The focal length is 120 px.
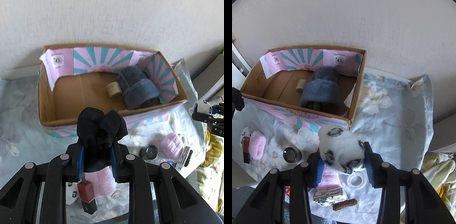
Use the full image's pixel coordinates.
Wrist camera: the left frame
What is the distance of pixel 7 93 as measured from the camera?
0.222 meters

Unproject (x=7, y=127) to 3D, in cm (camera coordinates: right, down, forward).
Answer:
(-25.1, 3.8, 19.7)

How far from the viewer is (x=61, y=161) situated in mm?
71

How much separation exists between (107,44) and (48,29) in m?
0.138

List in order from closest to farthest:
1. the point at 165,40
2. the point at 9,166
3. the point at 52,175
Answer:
the point at 52,175, the point at 9,166, the point at 165,40

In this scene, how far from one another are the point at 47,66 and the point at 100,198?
0.310 meters

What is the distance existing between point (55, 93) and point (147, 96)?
0.218 meters

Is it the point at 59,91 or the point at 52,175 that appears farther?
the point at 59,91

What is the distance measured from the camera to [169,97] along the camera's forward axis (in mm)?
297

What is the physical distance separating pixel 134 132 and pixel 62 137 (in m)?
0.175

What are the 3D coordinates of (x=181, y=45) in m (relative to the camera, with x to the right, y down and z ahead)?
(0.230, -0.210, 0.283)

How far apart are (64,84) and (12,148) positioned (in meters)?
0.207

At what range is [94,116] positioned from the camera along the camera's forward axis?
0.108m

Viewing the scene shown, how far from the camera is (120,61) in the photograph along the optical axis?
29.0 centimetres

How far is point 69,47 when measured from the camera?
21.0 cm

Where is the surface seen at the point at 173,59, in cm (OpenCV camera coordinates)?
(23.0, -18.5, 35.2)

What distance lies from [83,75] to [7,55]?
20.9 centimetres

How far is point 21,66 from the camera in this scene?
214 mm

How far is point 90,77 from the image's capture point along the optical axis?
0.993 feet

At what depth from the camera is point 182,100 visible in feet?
0.788

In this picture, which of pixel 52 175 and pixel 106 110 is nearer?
pixel 52 175

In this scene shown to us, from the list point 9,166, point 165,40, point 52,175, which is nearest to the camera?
point 52,175
